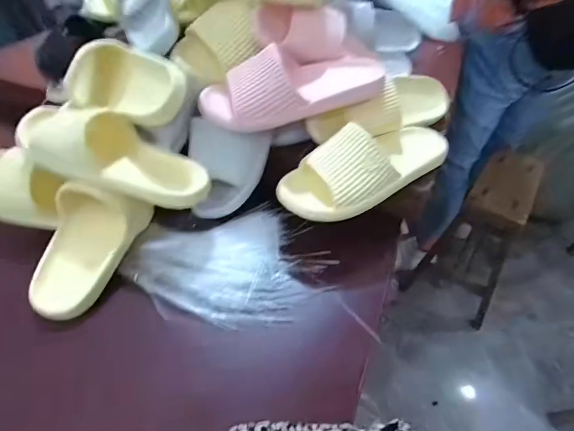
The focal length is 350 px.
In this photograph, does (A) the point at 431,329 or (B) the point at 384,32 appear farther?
(A) the point at 431,329

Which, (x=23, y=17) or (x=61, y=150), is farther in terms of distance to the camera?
(x=23, y=17)

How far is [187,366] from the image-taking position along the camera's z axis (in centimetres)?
52.4

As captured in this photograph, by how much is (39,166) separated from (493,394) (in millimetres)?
1372

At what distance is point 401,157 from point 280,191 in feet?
0.637

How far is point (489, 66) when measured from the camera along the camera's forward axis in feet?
2.896

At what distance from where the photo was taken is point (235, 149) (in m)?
0.511

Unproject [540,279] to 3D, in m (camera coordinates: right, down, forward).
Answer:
(0.996, 0.252, 1.383)

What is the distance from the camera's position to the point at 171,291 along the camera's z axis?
1.529 ft

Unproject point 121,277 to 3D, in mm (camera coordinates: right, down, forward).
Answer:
(-225, 84, 477)

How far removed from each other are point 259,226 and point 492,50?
76.3cm

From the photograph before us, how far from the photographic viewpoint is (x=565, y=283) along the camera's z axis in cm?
135.6

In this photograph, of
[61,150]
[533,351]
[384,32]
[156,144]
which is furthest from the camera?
[533,351]

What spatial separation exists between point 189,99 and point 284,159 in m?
0.177

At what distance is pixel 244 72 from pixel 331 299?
0.332 metres

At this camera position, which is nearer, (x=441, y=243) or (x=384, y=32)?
(x=384, y=32)

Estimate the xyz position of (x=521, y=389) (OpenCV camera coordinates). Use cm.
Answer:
(76.9, 57.0, 115.2)

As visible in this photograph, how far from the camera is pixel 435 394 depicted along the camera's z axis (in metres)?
1.124

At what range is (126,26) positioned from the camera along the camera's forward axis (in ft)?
1.915

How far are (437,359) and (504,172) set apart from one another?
66.7 cm

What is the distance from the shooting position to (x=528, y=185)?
1.096m

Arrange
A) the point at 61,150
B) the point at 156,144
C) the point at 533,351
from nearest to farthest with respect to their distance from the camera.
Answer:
the point at 61,150 → the point at 156,144 → the point at 533,351

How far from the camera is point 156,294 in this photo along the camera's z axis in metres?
0.459
